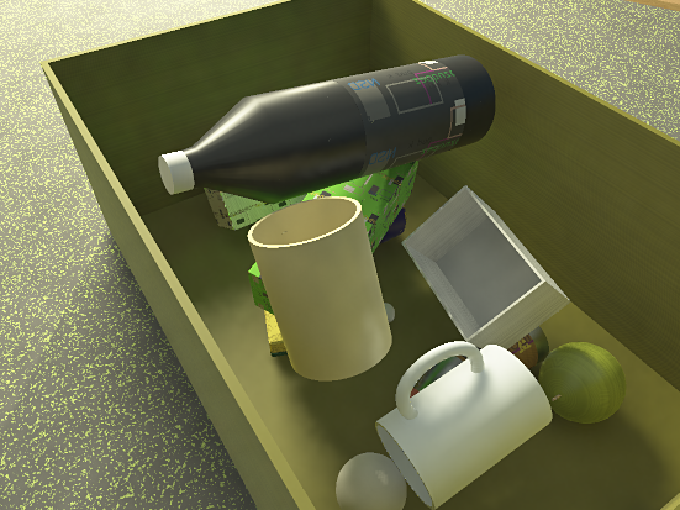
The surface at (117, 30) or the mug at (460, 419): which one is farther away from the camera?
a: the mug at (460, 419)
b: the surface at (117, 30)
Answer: b
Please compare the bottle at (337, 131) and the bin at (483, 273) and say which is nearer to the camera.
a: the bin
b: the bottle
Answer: b
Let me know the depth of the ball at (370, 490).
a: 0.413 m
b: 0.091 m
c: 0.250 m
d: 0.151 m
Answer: a
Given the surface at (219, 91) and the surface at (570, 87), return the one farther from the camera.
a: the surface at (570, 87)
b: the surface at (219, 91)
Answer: b
